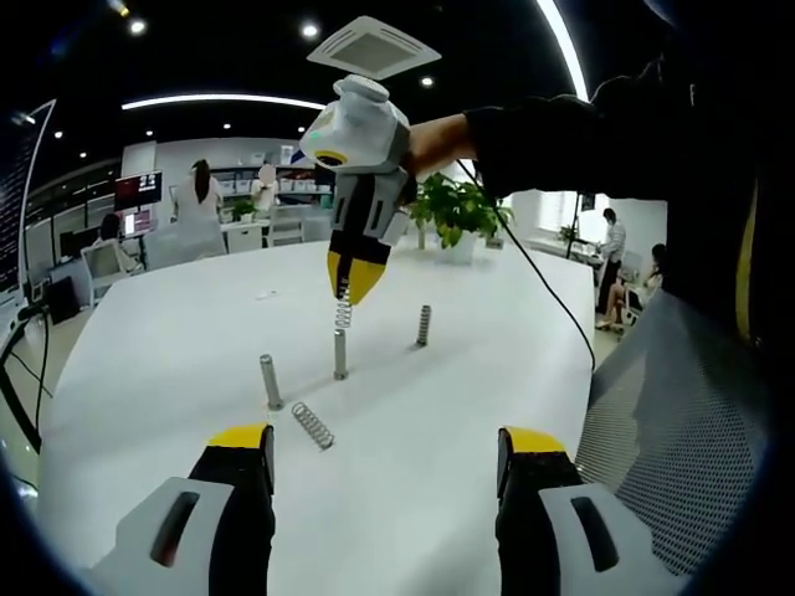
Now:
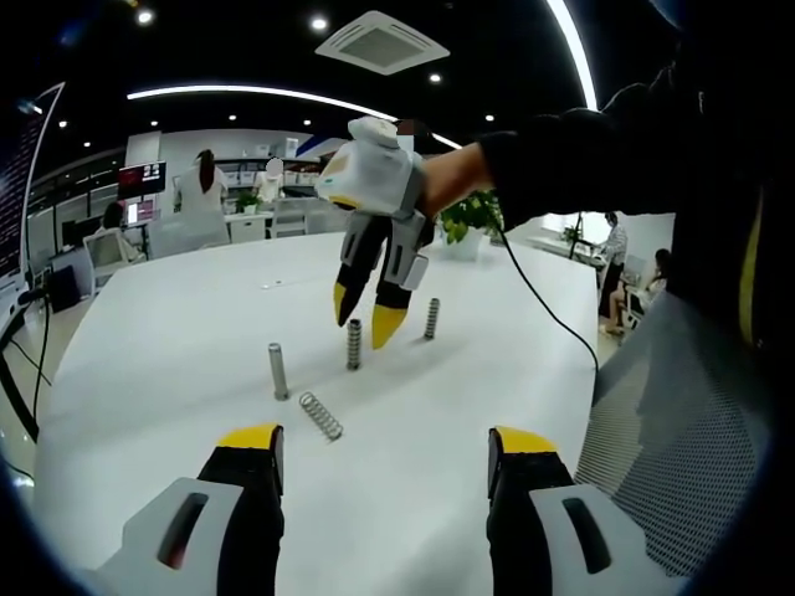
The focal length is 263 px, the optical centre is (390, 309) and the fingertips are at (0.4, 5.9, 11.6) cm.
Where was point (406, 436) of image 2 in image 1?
[398, 443]
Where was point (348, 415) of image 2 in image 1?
[340, 424]
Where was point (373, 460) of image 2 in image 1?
[364, 467]
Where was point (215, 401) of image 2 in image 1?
[210, 412]
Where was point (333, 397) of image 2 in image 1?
[325, 407]
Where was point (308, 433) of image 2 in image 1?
[300, 442]
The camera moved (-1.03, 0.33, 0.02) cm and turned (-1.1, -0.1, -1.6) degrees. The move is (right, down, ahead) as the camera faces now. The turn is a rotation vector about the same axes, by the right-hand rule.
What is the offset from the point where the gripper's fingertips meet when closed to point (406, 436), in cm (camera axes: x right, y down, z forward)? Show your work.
Same point in image 1: (398, 443)
Lens distortion: too large to triangulate
Depth ≈ 20.8 cm
Right of the camera ≈ 1.4 cm
Down from the camera ≈ 11.0 cm
Offset = (right, down, depth) - fingertips = (1.4, 11.0, 20.8) - (0.4, 5.9, 11.6) = (1.0, 5.1, 9.2) cm
Is that point where the fingertips would close? no
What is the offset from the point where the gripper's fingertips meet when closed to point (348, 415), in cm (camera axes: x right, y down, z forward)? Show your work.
Same point in image 1: (340, 424)
Lens distortion: too large to triangulate
Depth ≈ 22.4 cm
Right of the camera ≈ -3.9 cm
Down from the camera ≈ 9.7 cm
Offset = (right, down, depth) - fingertips = (-3.9, 9.7, 22.4) - (0.4, 5.9, 11.6) = (-4.3, 3.8, 10.8) cm
Is that point where the fingertips would close? no
